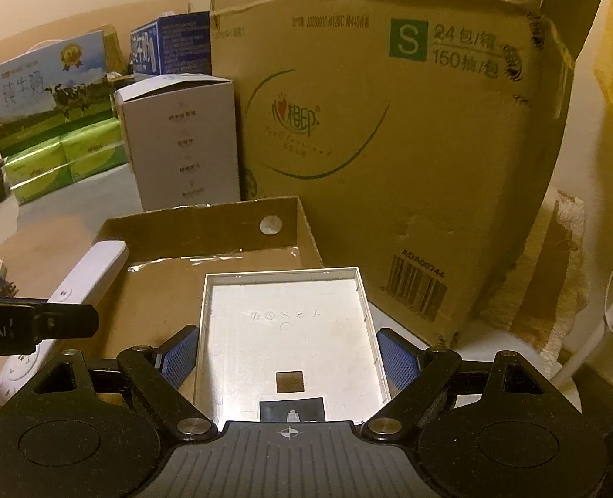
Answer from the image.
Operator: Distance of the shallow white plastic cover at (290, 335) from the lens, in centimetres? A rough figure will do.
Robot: Roughly 14 cm.
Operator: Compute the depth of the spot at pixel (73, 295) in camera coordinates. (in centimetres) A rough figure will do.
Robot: Roughly 15 cm from the viewpoint.
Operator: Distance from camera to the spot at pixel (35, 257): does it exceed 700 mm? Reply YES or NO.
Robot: NO.
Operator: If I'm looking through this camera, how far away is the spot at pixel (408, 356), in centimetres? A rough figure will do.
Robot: Approximately 10 cm.
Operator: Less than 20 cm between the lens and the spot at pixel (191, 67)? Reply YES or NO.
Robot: NO.
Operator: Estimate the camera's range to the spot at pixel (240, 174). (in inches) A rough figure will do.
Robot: 17 in from the camera.
